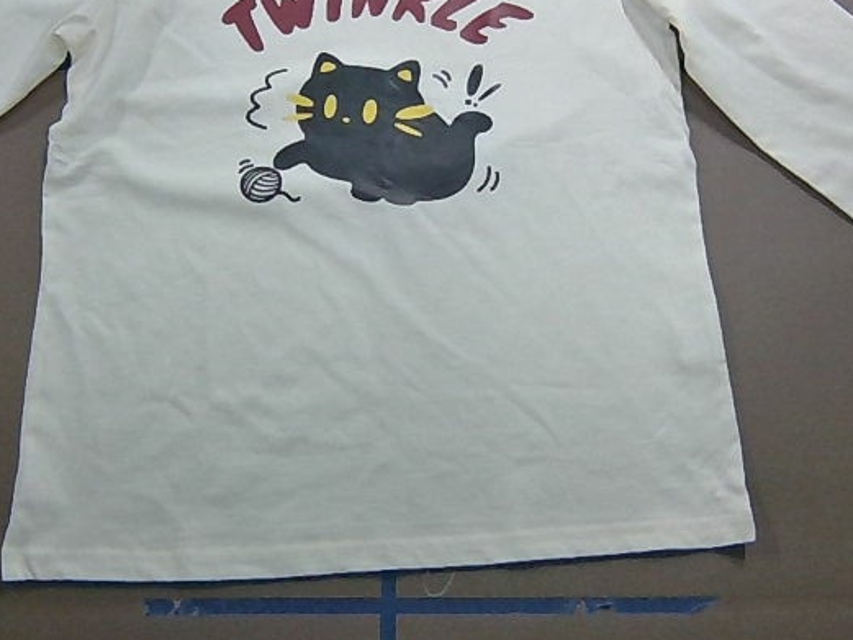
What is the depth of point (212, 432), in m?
0.797
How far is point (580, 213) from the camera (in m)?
0.856
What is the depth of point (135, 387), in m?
0.805
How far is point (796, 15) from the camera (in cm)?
92.1
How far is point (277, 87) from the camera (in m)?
0.892
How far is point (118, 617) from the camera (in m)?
0.755
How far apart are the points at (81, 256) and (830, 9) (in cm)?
61.7
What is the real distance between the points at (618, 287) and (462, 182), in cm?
13.8
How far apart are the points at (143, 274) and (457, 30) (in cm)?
30.9
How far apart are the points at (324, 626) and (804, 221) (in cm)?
45.2
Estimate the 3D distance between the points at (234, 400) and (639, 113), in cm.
37.3
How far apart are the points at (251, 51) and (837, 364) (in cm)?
49.9
